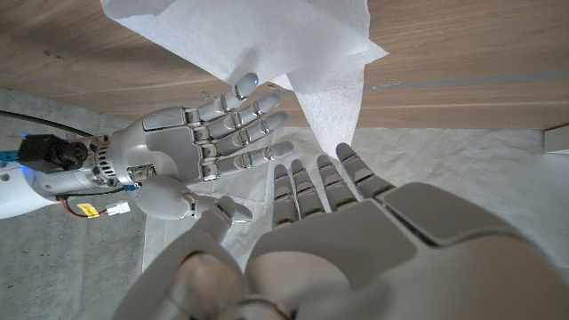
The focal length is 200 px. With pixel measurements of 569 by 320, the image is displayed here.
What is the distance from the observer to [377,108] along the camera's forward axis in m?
0.41

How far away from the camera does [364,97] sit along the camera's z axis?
365 millimetres

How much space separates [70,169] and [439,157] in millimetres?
670

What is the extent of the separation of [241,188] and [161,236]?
45.7 centimetres

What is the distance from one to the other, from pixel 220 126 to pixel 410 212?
210 millimetres

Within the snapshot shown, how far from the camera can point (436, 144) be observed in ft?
1.62

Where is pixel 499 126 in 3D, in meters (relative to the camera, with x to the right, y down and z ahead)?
(0.493, -0.080, 0.445)

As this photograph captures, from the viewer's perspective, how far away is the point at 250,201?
2.232ft

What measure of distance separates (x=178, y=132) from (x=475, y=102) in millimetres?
474

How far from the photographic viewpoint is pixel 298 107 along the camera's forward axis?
0.46m

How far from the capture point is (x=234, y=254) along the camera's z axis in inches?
26.80

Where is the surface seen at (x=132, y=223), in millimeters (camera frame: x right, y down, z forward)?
(-652, 237, 876)

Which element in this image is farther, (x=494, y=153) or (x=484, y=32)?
(x=494, y=153)

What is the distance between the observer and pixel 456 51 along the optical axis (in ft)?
0.71

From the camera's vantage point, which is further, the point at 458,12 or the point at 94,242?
the point at 94,242

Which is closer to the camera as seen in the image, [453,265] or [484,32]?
[453,265]

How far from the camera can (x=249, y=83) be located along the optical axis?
7.64 inches

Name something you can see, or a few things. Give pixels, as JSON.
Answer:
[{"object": "towel", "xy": [331, 93]}]
